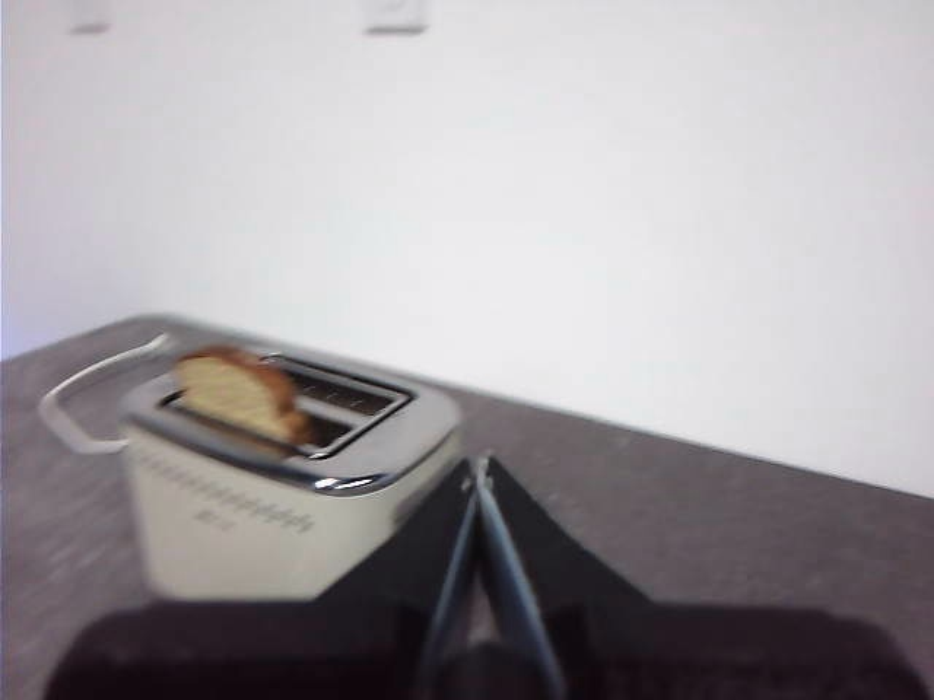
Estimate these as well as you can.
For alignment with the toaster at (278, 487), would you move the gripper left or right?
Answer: left
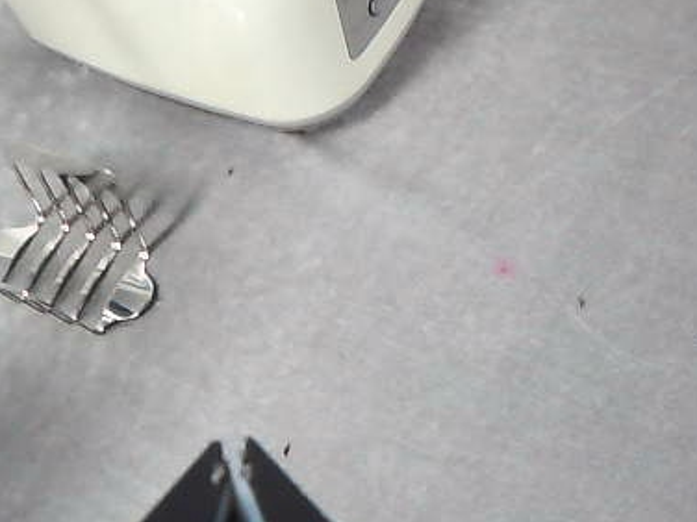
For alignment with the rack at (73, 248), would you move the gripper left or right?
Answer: left
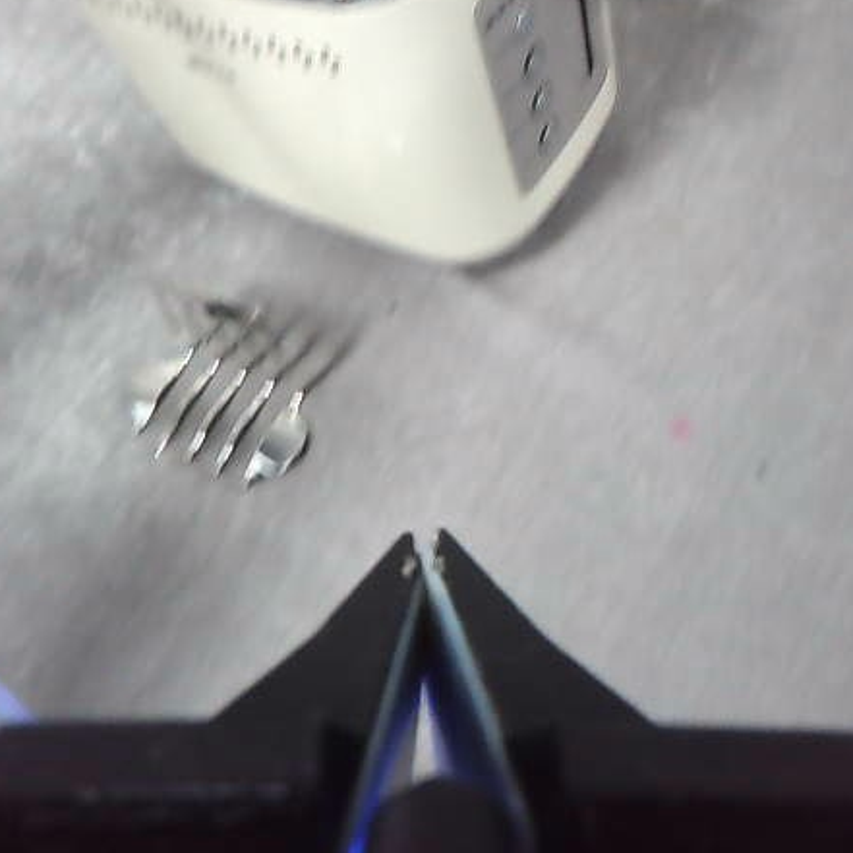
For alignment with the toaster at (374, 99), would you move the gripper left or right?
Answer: left
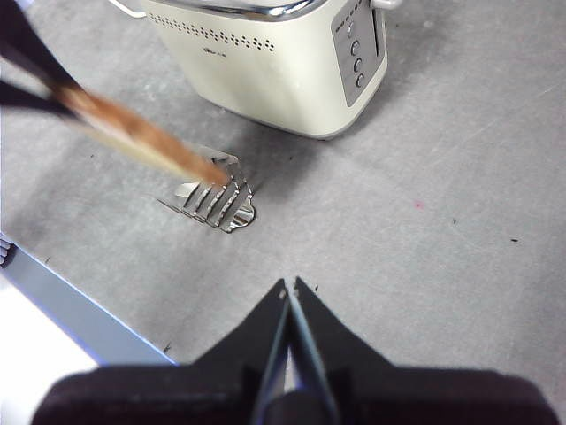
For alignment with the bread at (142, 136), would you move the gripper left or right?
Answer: left
